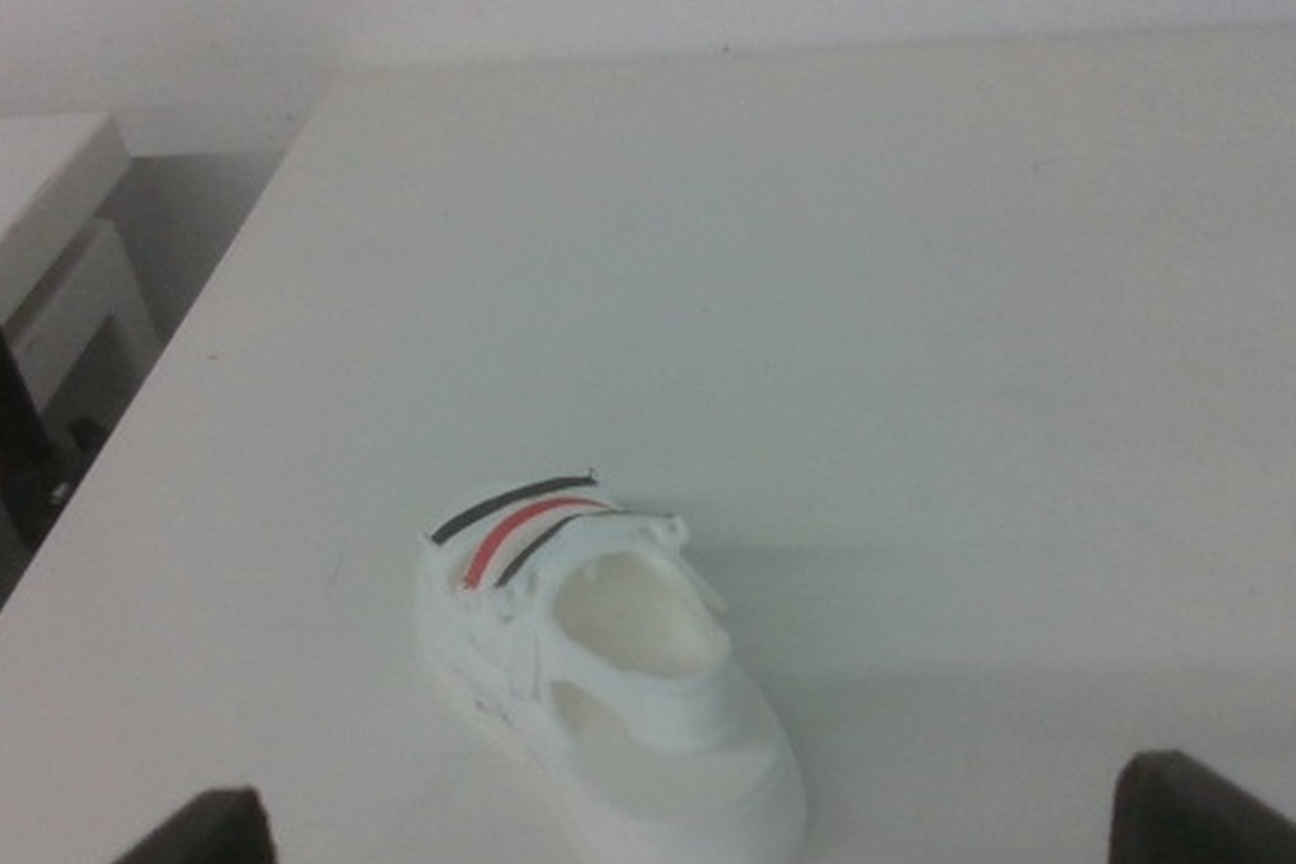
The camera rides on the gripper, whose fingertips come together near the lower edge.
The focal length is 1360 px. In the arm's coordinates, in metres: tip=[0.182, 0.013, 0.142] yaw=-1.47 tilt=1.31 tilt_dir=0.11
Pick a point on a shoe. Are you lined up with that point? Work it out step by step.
Shoe: at (605, 711)
Where the gripper would land, going straight down: below the image
Error right in the image: about -0.021 m
Error up in the image: about 0.110 m
Image right, in the arm's axes = (cos(yaw), sin(yaw)) = (cos(-1.47), sin(-1.47)) = (0.101, -0.995)
Image up, in the arm's axes = (-sin(yaw), cos(yaw)) = (0.995, 0.101)
Move = error right * image right + error up * image up = -0.021 * (0.101, -0.995) + 0.110 * (0.995, 0.101) = (0.107, 0.032) m
New position = tip + move = (0.182, 0.013) + (0.107, 0.032) = (0.289, 0.045) m
Length of the move = sqrt(0.107^2 + 0.032^2) = 0.112 m
Lined up (within 0.02 m)? 0.112 >= 0.02, so no
